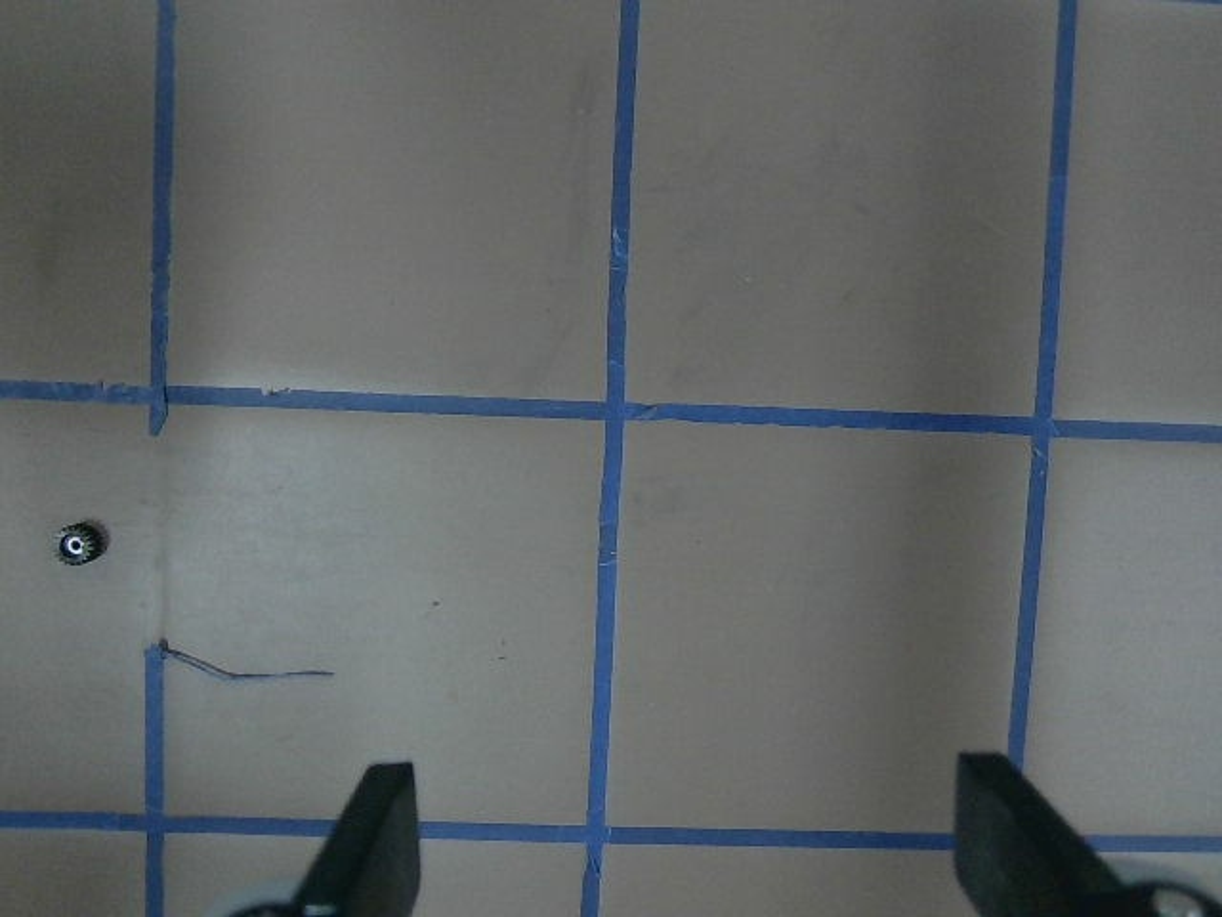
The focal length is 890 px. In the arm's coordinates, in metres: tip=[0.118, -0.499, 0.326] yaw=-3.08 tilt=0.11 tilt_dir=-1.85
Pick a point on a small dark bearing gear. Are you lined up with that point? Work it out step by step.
Small dark bearing gear: pixel (83, 543)
Spot straight below the gripper: (616, 559)
Error right in the picture ≈ -0.288 m
Error up in the picture ≈ 0.017 m
Picture right, in the arm's axes = (cos(yaw), sin(yaw)) = (cos(-3.08), sin(-3.08)) = (-0.998, -0.062)
Picture up, in the arm's axes = (-sin(yaw), cos(yaw)) = (0.062, -0.998)
Move = error right · picture right + error up · picture up = -0.288 · (-0.998, -0.062) + 0.017 · (0.062, -0.998) = (0.288, 0.001) m
Target = tip + move = (0.118, -0.499) + (0.288, 0.001) = (0.406, -0.498) m
Length of the move = √(0.288² + 0.001²) = 0.288 m
Lined up (within 0.02 m)? 0.288 ≥ 0.02, so no
